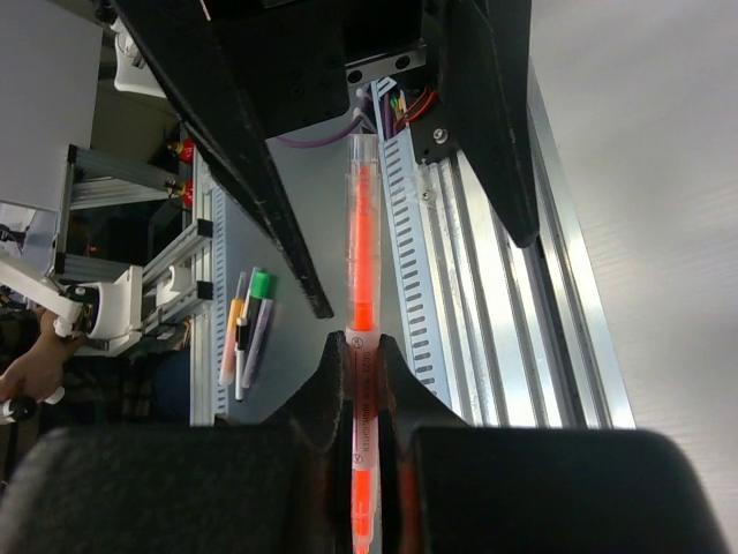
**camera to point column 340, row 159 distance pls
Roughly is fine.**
From where the picture was taken, point column 340, row 159 is about 21 inches away.

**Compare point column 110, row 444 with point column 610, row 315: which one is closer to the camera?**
Between point column 110, row 444 and point column 610, row 315, the one more in the foreground is point column 110, row 444.

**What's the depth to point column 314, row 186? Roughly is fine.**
The estimated depth of point column 314, row 186 from the camera is 22 inches.

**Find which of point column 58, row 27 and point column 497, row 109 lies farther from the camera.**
Between point column 58, row 27 and point column 497, row 109, the one lying at greater depth is point column 58, row 27.

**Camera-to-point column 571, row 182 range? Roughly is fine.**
Looking through the camera, point column 571, row 182 is about 13 inches away.

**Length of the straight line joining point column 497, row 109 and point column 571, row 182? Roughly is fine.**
distance from point column 497, row 109 to point column 571, row 182 is roughly 9 inches

